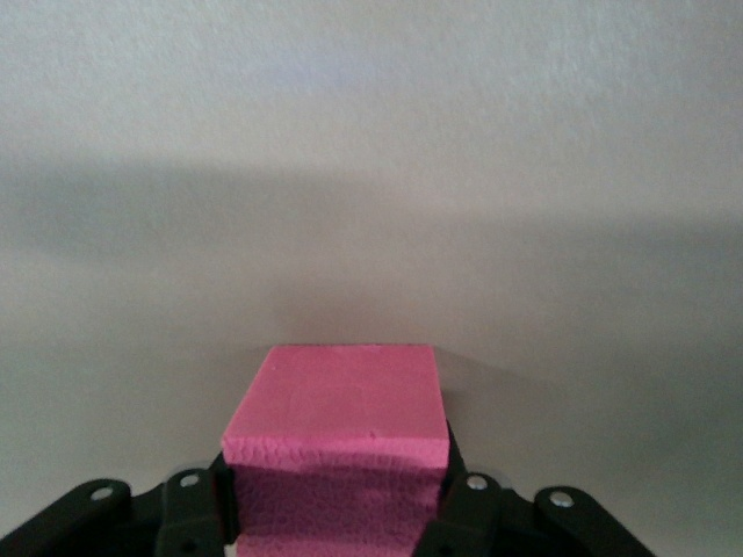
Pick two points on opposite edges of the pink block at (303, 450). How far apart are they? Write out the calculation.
True span ≈ 5.8 cm
Endpoints: (223, 450), (447, 450)
Apparent span = 447 - 223 = 224 px
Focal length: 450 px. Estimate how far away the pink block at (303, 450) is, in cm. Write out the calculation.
Depth = focal length * true span / apparent span = 450 * 5.8 / 224 = 11.7 cm
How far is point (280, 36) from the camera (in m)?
0.136
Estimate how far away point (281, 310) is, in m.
0.166
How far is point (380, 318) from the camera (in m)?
0.164
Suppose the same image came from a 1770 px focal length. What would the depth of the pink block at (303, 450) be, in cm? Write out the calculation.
Depth = focal length * true span / apparent span = 1770 * 5.8 / 224 = 45.8 cm
